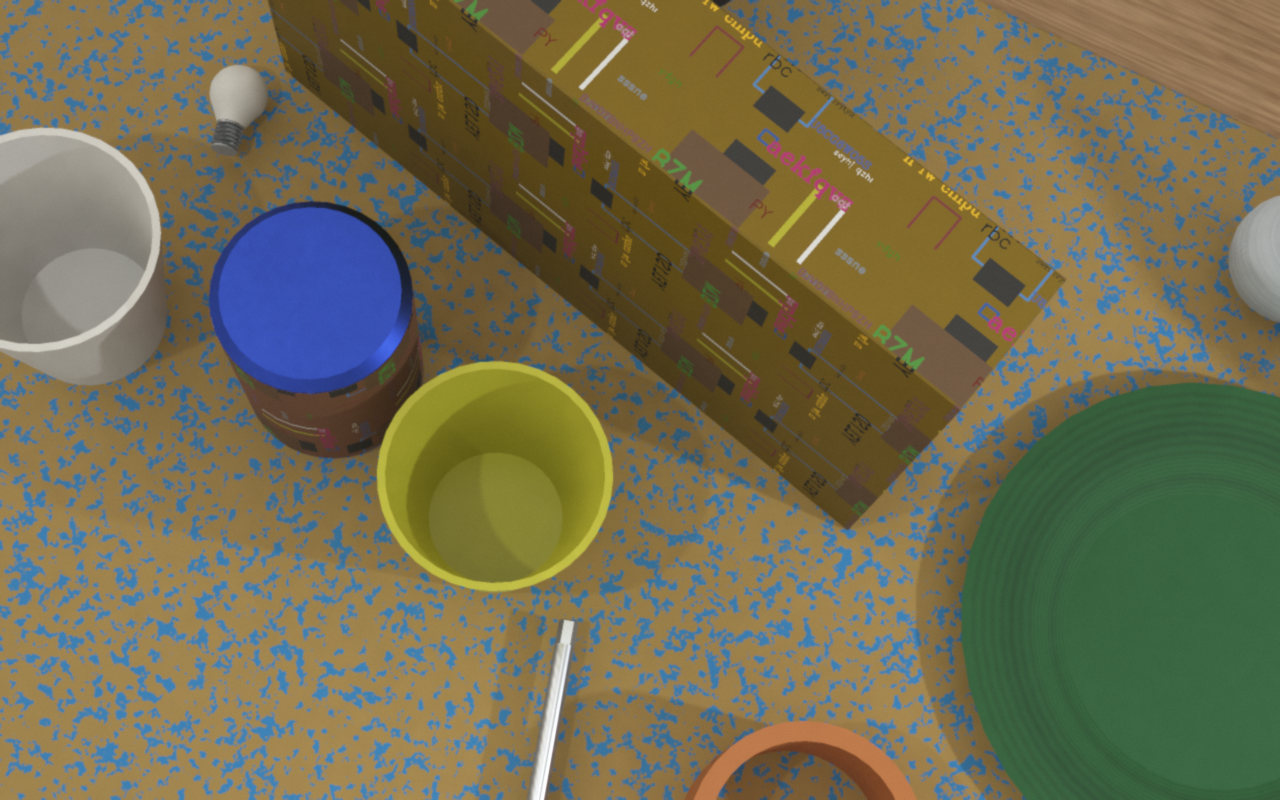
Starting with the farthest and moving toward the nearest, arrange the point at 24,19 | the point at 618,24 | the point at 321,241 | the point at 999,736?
the point at 24,19 → the point at 999,736 → the point at 321,241 → the point at 618,24

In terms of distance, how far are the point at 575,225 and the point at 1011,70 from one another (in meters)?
0.250

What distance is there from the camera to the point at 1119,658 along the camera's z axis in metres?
0.768

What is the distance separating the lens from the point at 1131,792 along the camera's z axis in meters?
0.749

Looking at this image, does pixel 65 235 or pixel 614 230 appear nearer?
pixel 614 230

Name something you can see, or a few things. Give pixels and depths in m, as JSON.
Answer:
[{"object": "can", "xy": [319, 326], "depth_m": 0.670}]

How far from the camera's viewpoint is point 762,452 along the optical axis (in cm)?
77.3

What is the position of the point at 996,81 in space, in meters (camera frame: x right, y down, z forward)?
(0.162, -0.144, 0.838)

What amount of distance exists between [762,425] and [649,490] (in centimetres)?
6.3

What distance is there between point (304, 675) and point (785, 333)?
252 mm

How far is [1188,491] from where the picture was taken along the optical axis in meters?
0.789

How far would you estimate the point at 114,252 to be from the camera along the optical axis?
2.565ft

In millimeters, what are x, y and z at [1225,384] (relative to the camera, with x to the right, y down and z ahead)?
(256, -7, 808)

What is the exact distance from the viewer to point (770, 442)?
0.754 m

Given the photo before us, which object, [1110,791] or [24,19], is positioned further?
[24,19]

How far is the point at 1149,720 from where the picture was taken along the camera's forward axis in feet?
2.501

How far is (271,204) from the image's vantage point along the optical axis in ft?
2.615

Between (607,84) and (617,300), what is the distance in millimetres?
151
